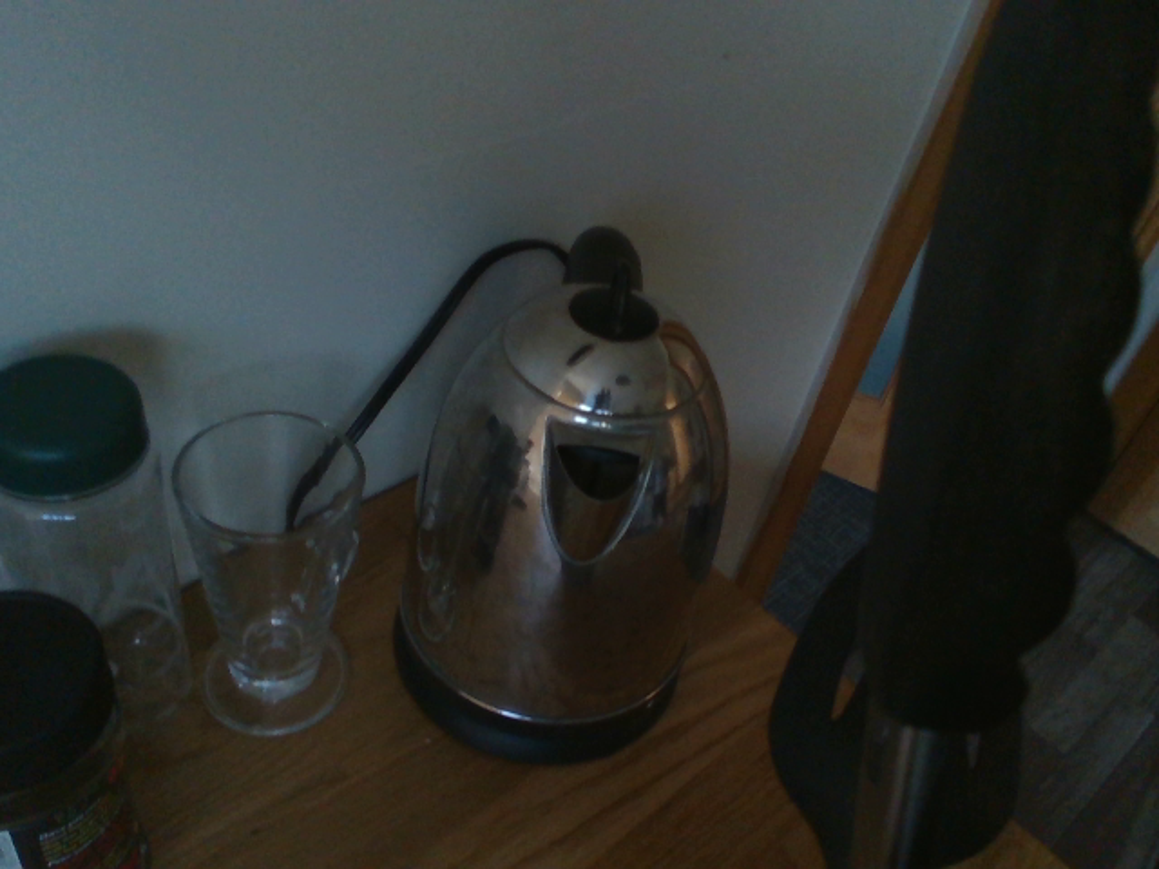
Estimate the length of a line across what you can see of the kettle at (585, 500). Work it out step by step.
Physical size ≈ 13.2 cm
Edges: (427, 454), (717, 539)
Apparent size = sqrt((717 - 427)^2 + (539 - 454)^2) = 302 px
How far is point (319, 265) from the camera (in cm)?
47.7
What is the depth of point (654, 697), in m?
0.533
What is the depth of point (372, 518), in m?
0.607
